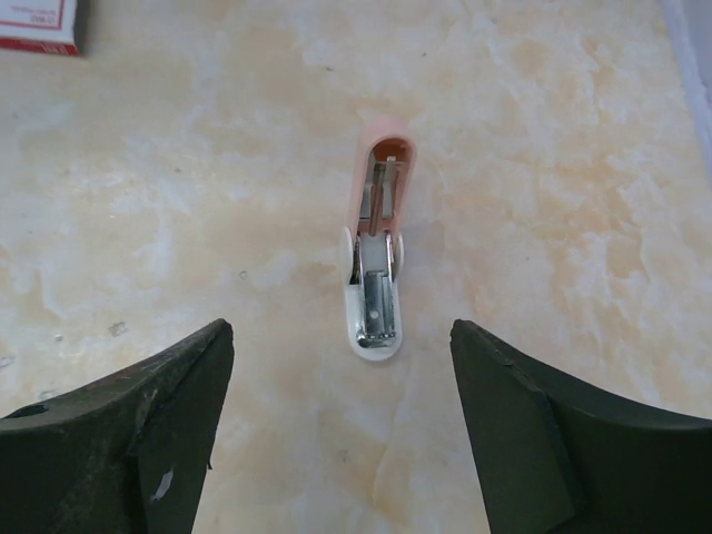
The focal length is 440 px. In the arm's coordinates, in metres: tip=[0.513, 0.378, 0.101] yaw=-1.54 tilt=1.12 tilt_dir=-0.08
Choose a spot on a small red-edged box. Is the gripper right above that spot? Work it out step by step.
Small red-edged box: pixel (50, 27)
Where the gripper would land: (316, 343)
Offset right in the picture ≈ -0.135 m
Offset up in the picture ≈ 0.150 m
Picture right, in the arm's axes = (cos(yaw), sin(yaw)) = (cos(-1.54), sin(-1.54)) = (0.031, -1.000)
Picture up, in the arm's axes = (-sin(yaw), cos(yaw)) = (1.000, 0.031)
Move = offset right × picture right + offset up × picture up = -0.135 × (0.031, -1.000) + 0.150 × (1.000, 0.031) = (0.146, 0.140) m
Target = tip + move = (0.513, 0.378) + (0.146, 0.140) = (0.659, 0.518) m
Distance to move = √(0.146² + 0.140²) = 0.202 m
Lined up (within 0.02 m)? 0.202 ≥ 0.02, so no
